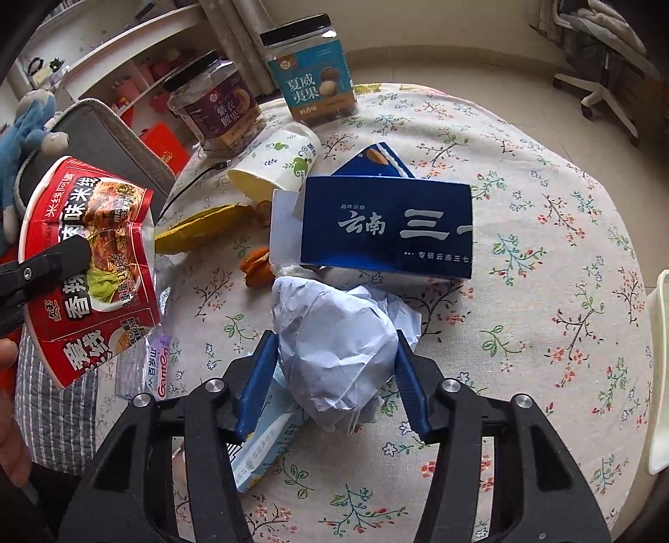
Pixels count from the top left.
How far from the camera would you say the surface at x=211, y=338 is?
about 209 millimetres
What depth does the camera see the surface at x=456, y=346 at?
about 154 millimetres
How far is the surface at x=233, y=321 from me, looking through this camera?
about 210 millimetres
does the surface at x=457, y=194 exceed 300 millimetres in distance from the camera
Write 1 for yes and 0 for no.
0
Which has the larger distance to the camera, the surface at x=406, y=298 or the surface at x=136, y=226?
the surface at x=406, y=298
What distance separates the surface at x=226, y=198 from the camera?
about 303 millimetres
